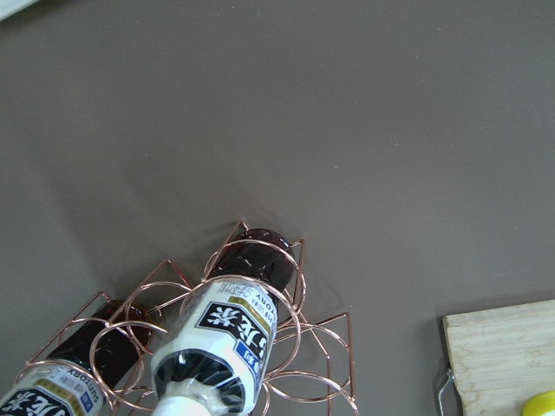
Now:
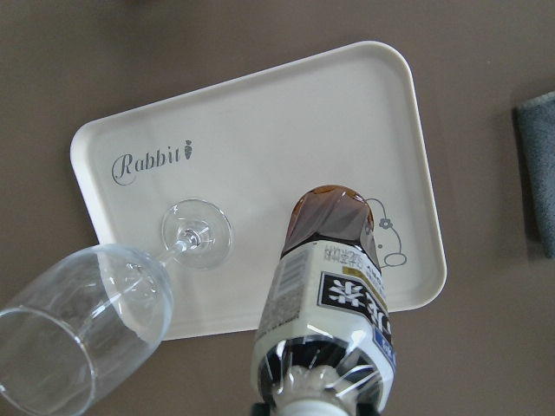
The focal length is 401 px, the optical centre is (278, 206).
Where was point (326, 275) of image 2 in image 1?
moved
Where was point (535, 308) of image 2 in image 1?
out of view
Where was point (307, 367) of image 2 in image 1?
moved
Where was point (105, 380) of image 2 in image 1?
out of view
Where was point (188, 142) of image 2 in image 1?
out of view
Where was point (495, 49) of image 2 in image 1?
out of view
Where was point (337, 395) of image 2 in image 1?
moved
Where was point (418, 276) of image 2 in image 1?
out of view
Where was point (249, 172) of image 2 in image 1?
out of view
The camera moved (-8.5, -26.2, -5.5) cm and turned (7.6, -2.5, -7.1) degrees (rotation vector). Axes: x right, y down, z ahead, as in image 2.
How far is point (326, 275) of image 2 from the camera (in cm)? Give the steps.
Same point in image 1: it moved, so can't triangulate
Depth by eye ~ 17.2 cm
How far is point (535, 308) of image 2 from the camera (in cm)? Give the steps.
Same point in image 1: out of view, so can't triangulate
Depth by eye ~ 33.2 cm
